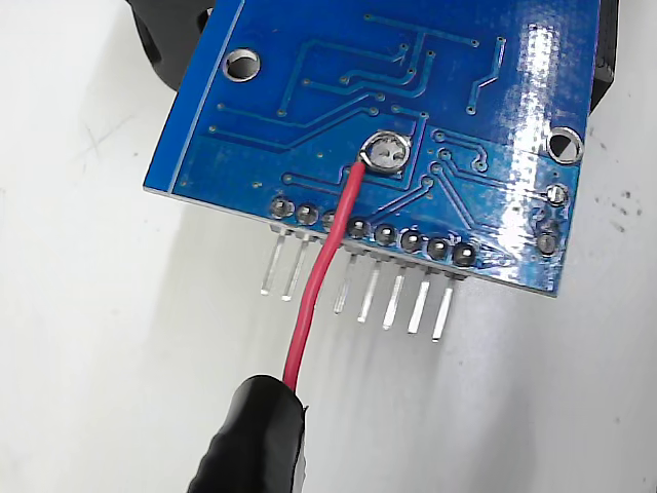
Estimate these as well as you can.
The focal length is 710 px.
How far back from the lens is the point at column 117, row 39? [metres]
About 0.24 metres.

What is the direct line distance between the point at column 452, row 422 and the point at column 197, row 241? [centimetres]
About 10 centimetres.

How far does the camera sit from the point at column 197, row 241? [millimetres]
About 224 millimetres.

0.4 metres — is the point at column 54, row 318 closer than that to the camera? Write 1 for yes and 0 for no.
1

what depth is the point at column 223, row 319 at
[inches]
About 9 inches.

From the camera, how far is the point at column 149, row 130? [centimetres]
About 23 centimetres.

